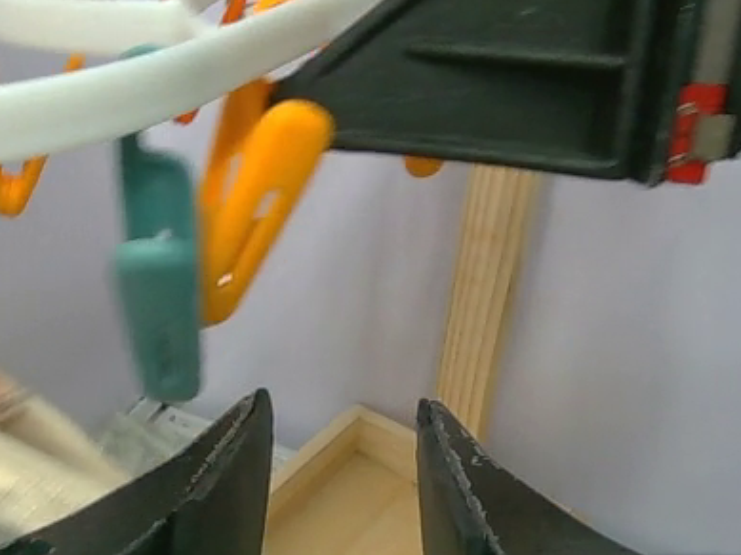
| the teal clothespin at (157, 273) forward offset from the gripper tips along the approach axis (centimetres) | 1.6 |
| the teal clothespin at (157, 273) left/right of gripper | left |
